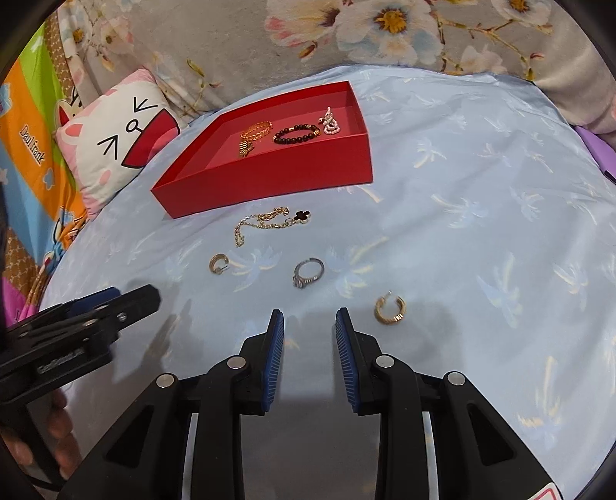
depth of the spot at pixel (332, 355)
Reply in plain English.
From the lens, the spot at pixel (332, 355) is about 0.12 m away.
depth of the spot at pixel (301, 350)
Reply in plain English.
From the lens, the spot at pixel (301, 350) is about 0.13 m away.
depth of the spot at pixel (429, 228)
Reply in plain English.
From the lens, the spot at pixel (429, 228) is about 0.16 m away.
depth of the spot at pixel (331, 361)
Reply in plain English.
From the lens, the spot at pixel (331, 361) is about 0.12 m away.
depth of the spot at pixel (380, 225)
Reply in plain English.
From the lens, the spot at pixel (380, 225) is about 0.17 m away.
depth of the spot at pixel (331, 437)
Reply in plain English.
From the lens, the spot at pixel (331, 437) is about 0.10 m away.
